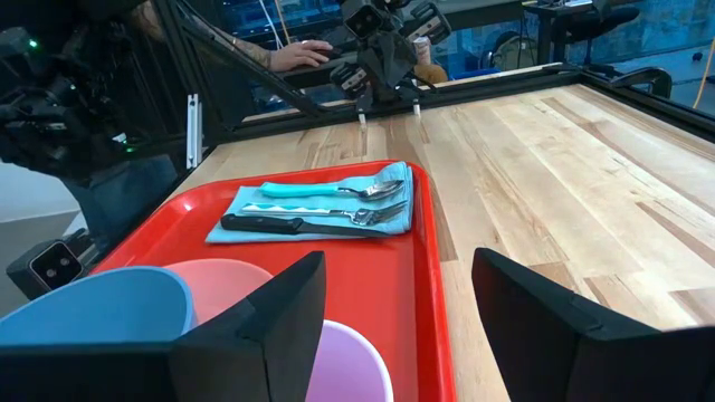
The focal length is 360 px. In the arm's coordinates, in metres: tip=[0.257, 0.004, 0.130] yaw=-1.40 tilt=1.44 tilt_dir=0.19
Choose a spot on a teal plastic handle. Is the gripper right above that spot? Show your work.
Teal plastic handle: pixel (274, 190)
Where the gripper would land: below the image
Error right in the image ≈ -0.153 m
Error up in the image ≈ 0.334 m
Image right, in the arm's axes = (cos(yaw), sin(yaw)) = (cos(-1.40), sin(-1.40)) = (0.170, -0.985)
Image up, in the arm's axes = (-sin(yaw), cos(yaw)) = (0.985, 0.170)
Move = error right · image right + error up · image up = -0.153 · (0.170, -0.985) + 0.334 · (0.985, 0.170) = (0.303, 0.207) m
Goal = tip + move = (0.257, 0.004) + (0.303, 0.207) = (0.560, 0.211) m
Distance to move = √(0.303² + 0.207²) = 0.367 m
Lined up (within 0.02 m)? 0.367 ≥ 0.02, so no
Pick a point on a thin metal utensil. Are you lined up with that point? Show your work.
Thin metal utensil: pixel (365, 217)
Where the gripper would land: below the image
Error right in the image ≈ -0.035 m
Error up in the image ≈ 0.254 m
Image right, in the arm's axes = (cos(yaw), sin(yaw)) = (cos(-1.40), sin(-1.40)) = (0.170, -0.985)
Image up, in the arm's axes = (-sin(yaw), cos(yaw)) = (0.985, 0.170)
Move = error right · image right + error up · image up = -0.035 · (0.170, -0.985) + 0.254 · (0.985, 0.170) = (0.244, 0.078) m
Goal = tip + move = (0.257, 0.004) + (0.244, 0.078) = (0.501, 0.082) m
Distance to move = √(0.244² + 0.078²) = 0.256 m
Lined up (within 0.02 m)? 0.256 ≥ 0.02, so no
